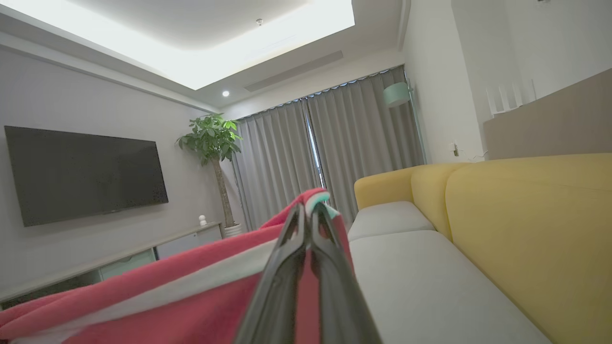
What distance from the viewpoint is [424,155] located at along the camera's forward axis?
3.153 m

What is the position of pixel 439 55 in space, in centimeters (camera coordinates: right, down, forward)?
(102.7, -105.0, 178.8)

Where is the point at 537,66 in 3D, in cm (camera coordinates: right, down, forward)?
(117.9, -63.7, 114.0)

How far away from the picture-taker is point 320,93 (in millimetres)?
3575

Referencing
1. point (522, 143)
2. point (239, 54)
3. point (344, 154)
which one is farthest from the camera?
point (344, 154)

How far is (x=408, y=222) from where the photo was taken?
5.030 feet

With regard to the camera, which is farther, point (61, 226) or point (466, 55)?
point (61, 226)

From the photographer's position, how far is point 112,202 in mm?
2061

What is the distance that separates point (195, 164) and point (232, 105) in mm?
1323

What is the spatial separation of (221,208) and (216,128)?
116.6 centimetres

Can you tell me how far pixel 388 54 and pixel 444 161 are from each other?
1.899 m

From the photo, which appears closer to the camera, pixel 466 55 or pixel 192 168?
pixel 466 55

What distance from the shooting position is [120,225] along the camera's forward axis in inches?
85.44

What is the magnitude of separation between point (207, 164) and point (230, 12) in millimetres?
1981

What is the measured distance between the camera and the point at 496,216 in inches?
27.75

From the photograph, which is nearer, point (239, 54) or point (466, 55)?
point (466, 55)

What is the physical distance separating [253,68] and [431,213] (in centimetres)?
278.4

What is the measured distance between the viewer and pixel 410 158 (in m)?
3.267

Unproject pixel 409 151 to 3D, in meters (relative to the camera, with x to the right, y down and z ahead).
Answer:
(1.428, -0.549, 3.269)

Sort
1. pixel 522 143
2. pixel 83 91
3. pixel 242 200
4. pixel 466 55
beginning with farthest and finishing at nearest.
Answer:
pixel 242 200, pixel 83 91, pixel 466 55, pixel 522 143

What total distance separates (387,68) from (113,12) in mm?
3082

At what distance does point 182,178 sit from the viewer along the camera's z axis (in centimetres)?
298.4

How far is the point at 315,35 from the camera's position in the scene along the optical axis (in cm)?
262.8
